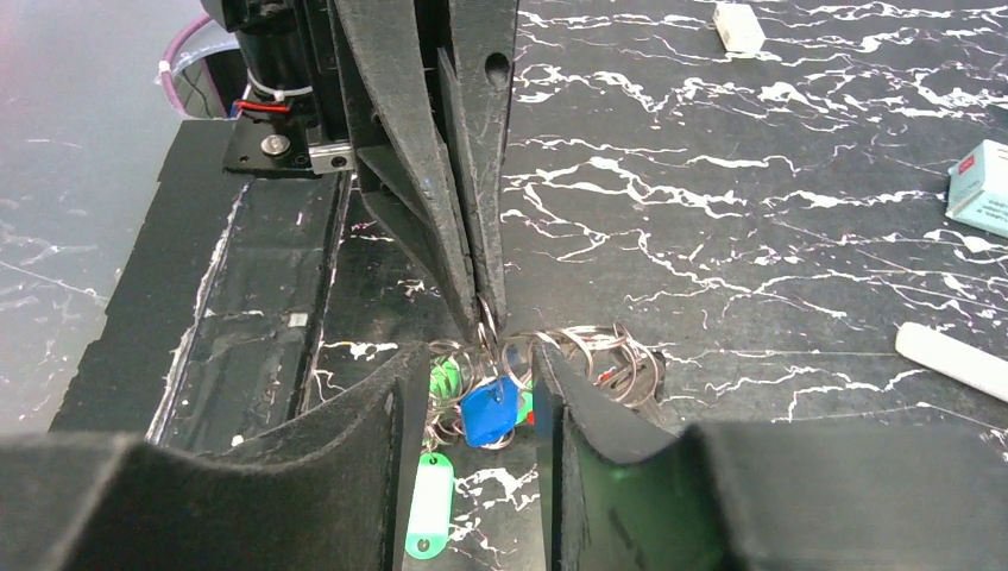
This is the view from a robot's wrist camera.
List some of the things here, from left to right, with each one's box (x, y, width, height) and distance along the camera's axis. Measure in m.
white plastic object: [713, 2, 53, 52]; 0.473 m
white plastic object: [895, 322, 113, 80]; 0.300 m

